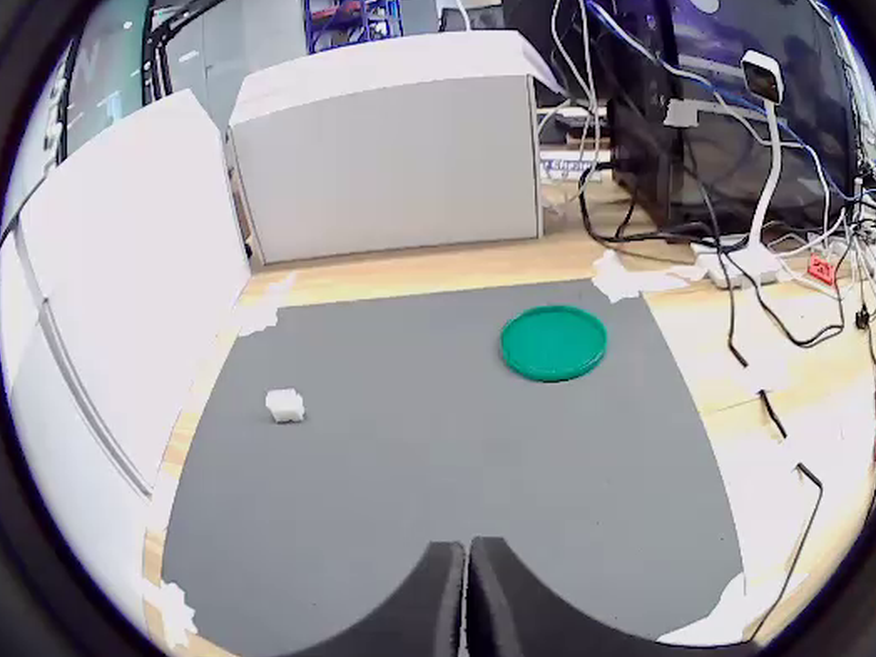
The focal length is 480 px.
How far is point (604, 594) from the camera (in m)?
0.18
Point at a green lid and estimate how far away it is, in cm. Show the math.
Position in the image: (550, 345)
Edges: (500, 343), (606, 343)
Apparent size = 606 − 500 = 106 px
Actual size ≈ 8.4 cm
Distance = focal length × actual size / apparent size = 480 × 8.4 / 106 = 38.0 cm
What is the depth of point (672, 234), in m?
0.48
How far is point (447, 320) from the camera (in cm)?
41.6
